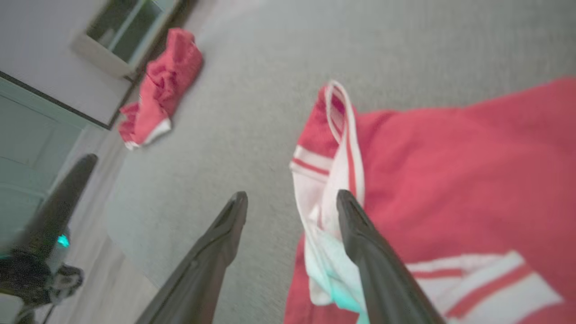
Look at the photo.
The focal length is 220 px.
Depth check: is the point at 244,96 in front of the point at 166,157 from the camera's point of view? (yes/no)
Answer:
yes
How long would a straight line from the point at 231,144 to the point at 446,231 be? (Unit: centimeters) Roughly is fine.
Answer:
22
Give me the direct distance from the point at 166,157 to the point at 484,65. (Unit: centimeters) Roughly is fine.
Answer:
39
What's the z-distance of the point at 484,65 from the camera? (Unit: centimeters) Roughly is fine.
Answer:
14
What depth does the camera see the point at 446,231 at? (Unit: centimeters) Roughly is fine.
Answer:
11
